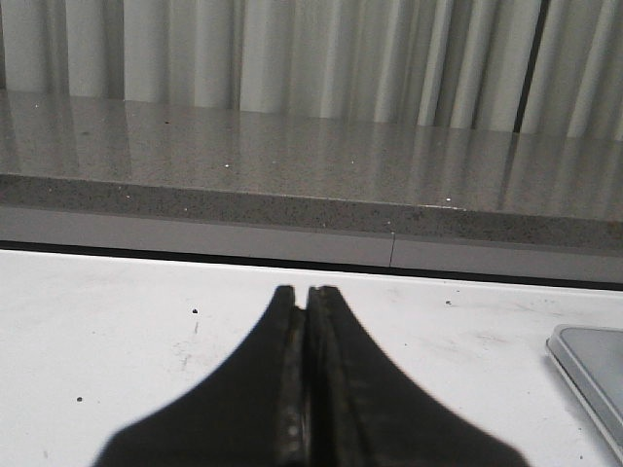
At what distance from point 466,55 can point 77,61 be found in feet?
2.914

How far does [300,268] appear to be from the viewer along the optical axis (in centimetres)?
61.0

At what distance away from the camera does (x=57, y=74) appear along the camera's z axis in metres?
1.125

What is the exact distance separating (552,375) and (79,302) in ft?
1.511

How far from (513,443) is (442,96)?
0.956 metres

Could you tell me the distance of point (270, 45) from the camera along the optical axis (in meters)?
1.089

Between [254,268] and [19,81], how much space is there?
85.9 centimetres

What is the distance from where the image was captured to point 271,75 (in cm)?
112.1

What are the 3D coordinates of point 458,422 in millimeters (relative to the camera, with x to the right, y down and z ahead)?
(20, 28, 65)

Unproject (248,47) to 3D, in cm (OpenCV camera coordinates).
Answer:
(-14.7, -38.1, 110.8)

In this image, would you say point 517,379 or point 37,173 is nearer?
point 517,379

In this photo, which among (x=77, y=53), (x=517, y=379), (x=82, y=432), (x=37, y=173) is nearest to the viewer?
(x=82, y=432)

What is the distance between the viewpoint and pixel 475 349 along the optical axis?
0.464 m

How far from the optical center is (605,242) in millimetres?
585

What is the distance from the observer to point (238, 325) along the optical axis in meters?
0.472

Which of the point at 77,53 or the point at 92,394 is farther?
the point at 77,53

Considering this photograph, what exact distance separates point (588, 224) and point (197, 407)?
2.018 ft

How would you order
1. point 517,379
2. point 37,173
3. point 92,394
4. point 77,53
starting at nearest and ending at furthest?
point 92,394
point 517,379
point 37,173
point 77,53

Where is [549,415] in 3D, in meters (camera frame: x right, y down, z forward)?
(0.190, 0.164, 0.386)

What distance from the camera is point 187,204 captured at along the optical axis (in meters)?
0.574

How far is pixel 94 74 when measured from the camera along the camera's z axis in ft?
3.600

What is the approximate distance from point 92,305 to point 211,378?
0.462 metres

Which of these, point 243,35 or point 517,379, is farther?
point 243,35
